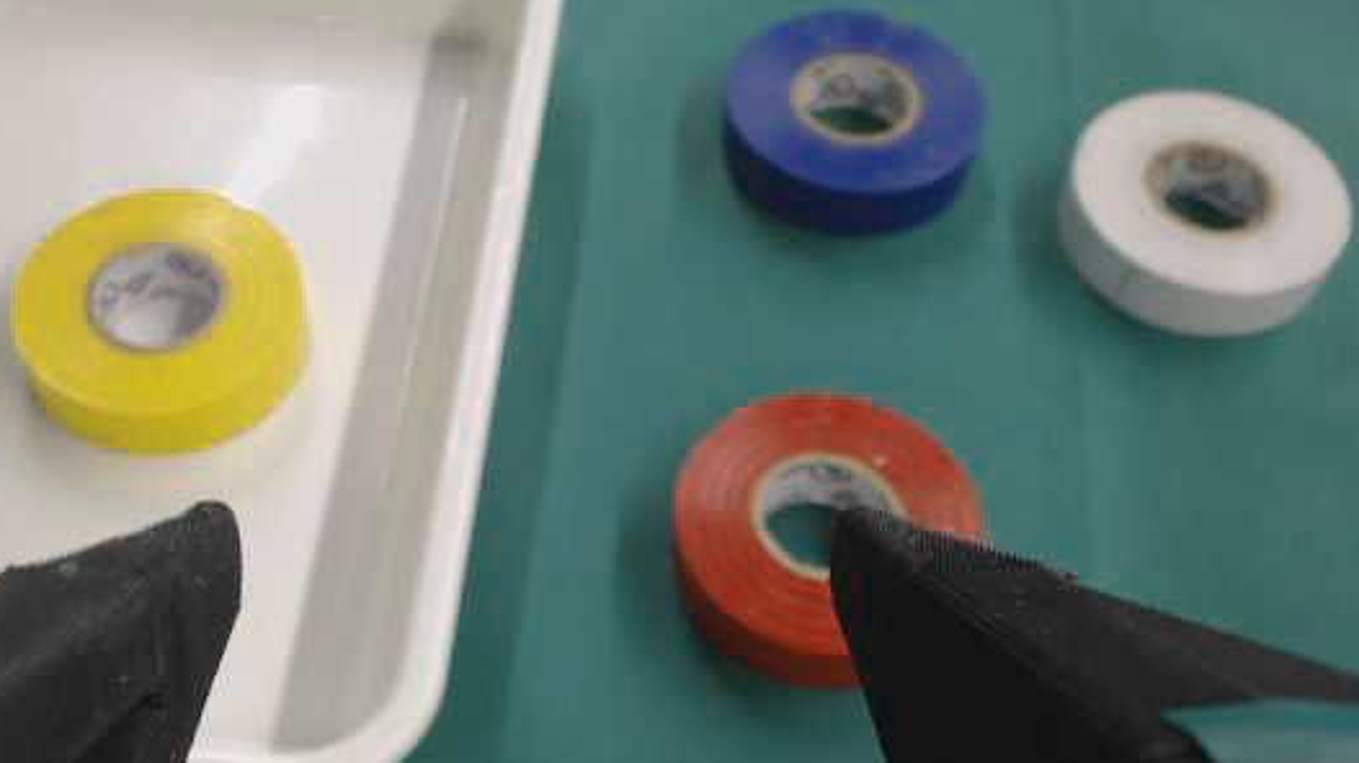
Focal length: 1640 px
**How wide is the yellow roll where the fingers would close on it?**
74 millimeters

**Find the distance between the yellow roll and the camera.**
439 millimeters.

